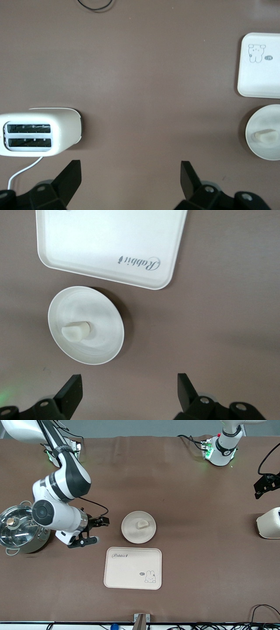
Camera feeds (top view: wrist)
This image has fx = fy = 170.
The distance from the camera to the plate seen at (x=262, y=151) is 0.604 m.
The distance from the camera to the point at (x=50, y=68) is 0.626 m.
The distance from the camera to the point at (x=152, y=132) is 0.627 m.
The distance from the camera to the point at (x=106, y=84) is 0.622 m.
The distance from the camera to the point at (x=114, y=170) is 0.642 m.
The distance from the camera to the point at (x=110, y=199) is 0.649 m.
